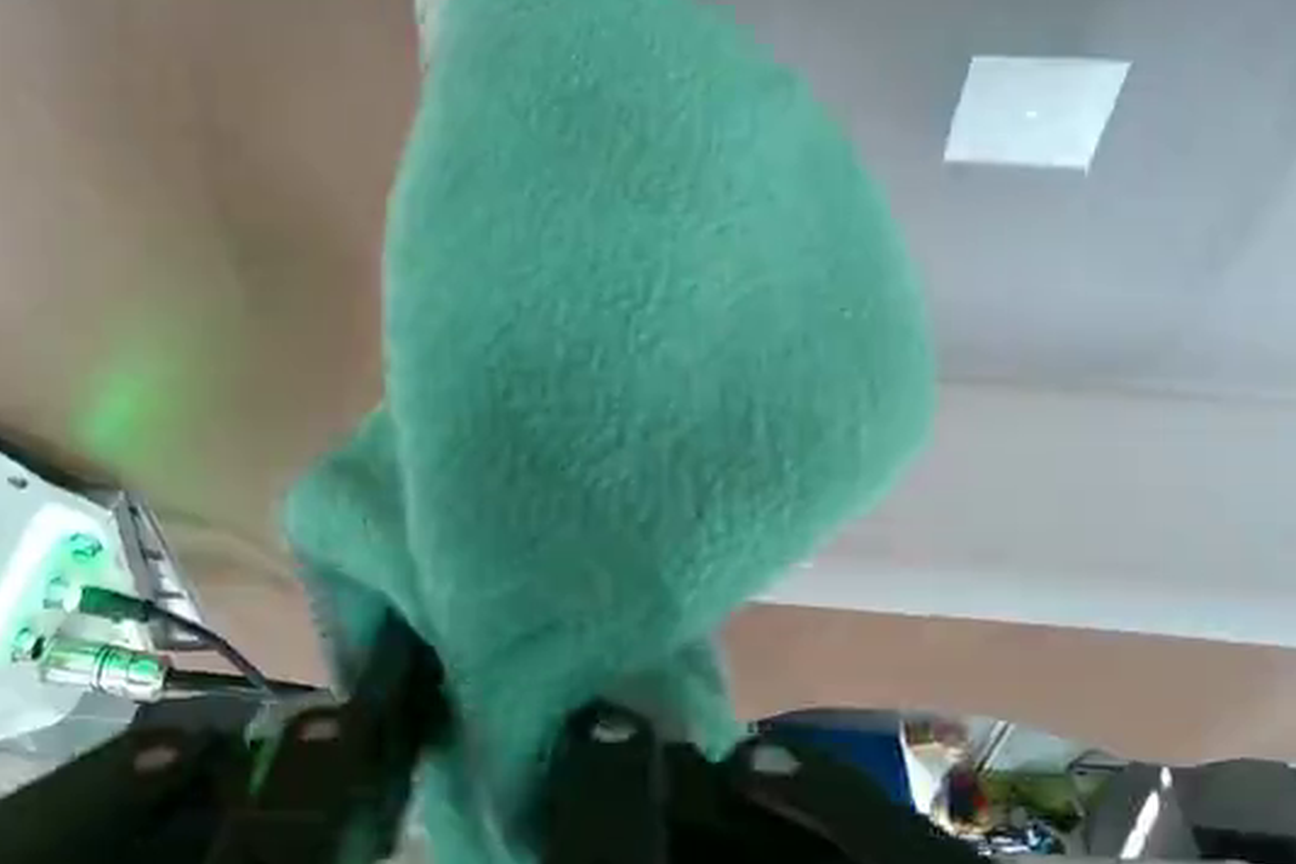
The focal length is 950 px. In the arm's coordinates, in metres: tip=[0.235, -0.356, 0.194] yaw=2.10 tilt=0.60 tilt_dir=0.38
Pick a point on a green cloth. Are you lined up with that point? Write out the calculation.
Green cloth: at (656, 348)
Going straight down, the gripper lands at: (495, 653)
Offset right in the picture ≈ 0.023 m
Offset up in the picture ≈ 0.051 m
Picture right, in the arm's axes = (cos(yaw), sin(yaw)) = (cos(2.10), sin(2.10)) = (-0.505, 0.863)
Picture up, in the arm's axes = (-sin(yaw), cos(yaw)) = (-0.863, -0.505)
Move = offset right × picture right + offset up × picture up = 0.023 × (-0.505, 0.863) + 0.051 × (-0.863, -0.505) = (-0.056, -0.006) m
New position = tip + move = (0.235, -0.356) + (-0.056, -0.006) = (0.179, -0.362) m
Length of the move = √((-0.056)² + (-0.006)²) = 0.056 m
Lined up (within 0.02 m)? 0.056 ≥ 0.02, so no
